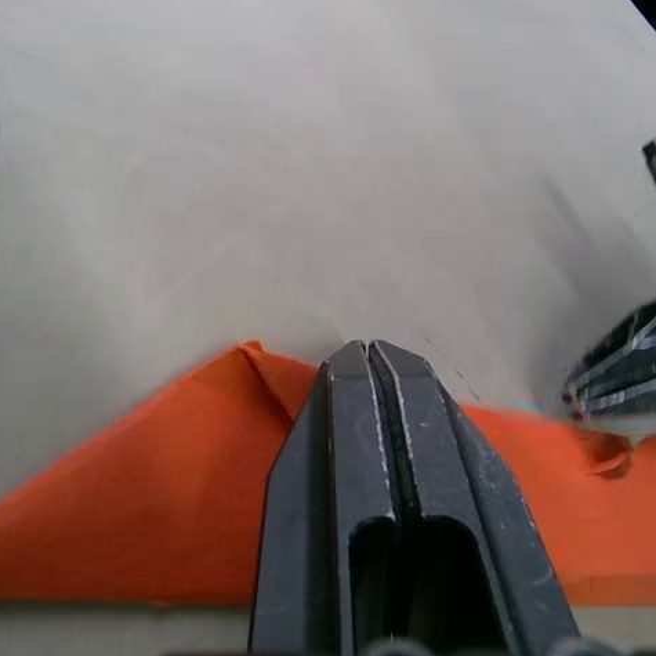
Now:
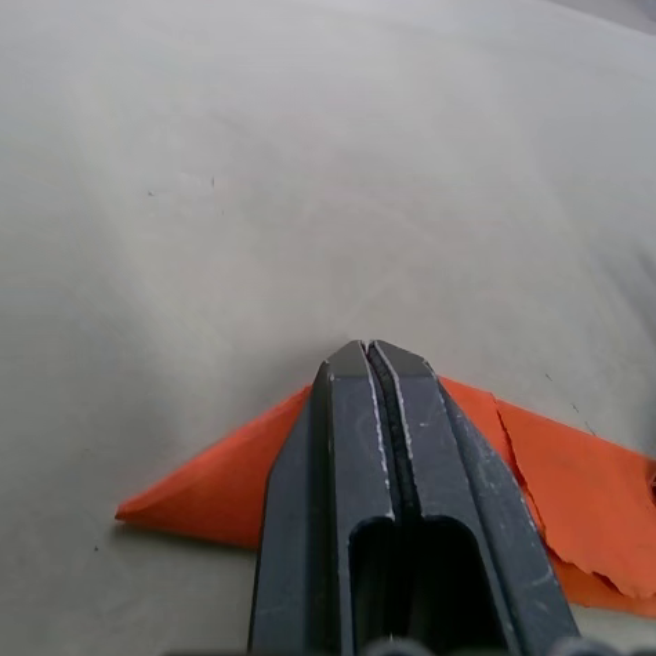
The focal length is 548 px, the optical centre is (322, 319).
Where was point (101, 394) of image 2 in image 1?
out of view
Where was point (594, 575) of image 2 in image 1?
hidden
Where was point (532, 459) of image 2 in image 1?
hidden
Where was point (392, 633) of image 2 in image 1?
on the gripper
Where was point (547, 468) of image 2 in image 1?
hidden
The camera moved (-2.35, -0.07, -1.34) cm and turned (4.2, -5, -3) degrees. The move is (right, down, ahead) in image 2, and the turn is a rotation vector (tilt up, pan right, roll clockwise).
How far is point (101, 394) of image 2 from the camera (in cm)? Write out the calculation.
Match in image 1: out of view, so can't triangulate
Depth: about 8.5 cm
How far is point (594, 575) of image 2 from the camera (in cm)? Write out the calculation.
Match in image 1: hidden, so can't triangulate
Depth: about 9.8 cm
